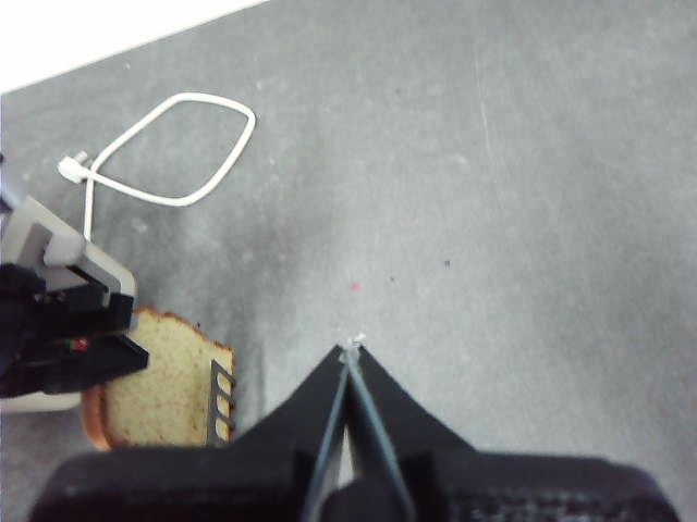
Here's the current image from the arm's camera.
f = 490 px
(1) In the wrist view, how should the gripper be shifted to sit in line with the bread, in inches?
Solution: left 5.4; down 5.7
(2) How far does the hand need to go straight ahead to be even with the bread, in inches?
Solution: 6.5
